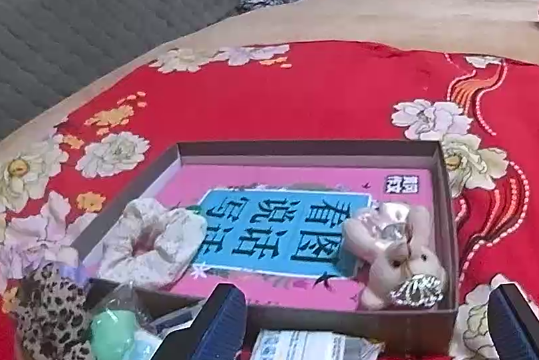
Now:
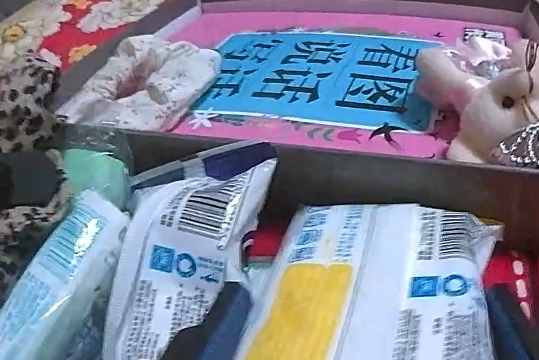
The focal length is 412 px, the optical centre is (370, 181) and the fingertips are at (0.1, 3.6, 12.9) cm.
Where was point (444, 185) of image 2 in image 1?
[350, 322]
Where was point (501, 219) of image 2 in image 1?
[384, 340]
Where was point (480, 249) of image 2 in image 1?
[366, 359]
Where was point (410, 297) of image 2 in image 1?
out of view
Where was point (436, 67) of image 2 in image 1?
[354, 234]
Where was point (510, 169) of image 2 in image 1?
[390, 312]
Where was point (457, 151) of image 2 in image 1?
[367, 295]
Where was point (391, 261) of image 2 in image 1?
out of view
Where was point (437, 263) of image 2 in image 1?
out of view
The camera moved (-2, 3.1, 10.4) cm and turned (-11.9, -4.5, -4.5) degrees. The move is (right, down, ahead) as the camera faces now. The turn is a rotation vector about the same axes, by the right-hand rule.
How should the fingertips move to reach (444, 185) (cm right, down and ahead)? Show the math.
Same point in image 1: (350, 322)
Lens distortion: small
Without the rotation = (350, 322) rotated by (11.9, 4.5, 4.5) degrees = (375, 231)
Shift in x = 375 - 444 = -69 px
Pixels from centre = 375 - 370 = 5 px
Depth = (focal length * move right - pixels from centre * move ahead) / shift = (412 * (-2) - 5 * 10.4) / (-69) = (-824 - 52) / (-69) = -876 / (-69) = 12.7 cm
Right of the camera = (x - centre x) * depth / focal length = (444 - 370) * 12.7 / 412 = 2.3 cm
Down from the camera = (y - centre y) * depth / focal length = (185 - 181) * 12.7 / 412 = 0.1 cm
From the fingertips = (right, down, depth) - fingertips = (2.3, 0.1, 12.7) - (0.1, 3.6, 12.9) = (2.2, -3.5, -0.2) cm
Between the fingers? no
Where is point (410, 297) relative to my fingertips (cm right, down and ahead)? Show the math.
Same point in image 1: out of view, so can't triangulate
Depth by eye ≈ 10.4 cm
Right of the camera = (x - centre x) * depth / focal length = (410 - 370) * 10.4 / 412 = 1.0 cm
Down from the camera = (y - centre y) * depth / focal length = (297 - 181) * 10.4 / 412 = 2.9 cm
From the fingertips = (right, down, depth) - fingertips = (1.0, 2.9, 10.4) - (0.1, 3.6, 12.9) = (0.9, -0.7, -2.5) cm
Between the fingers? maybe
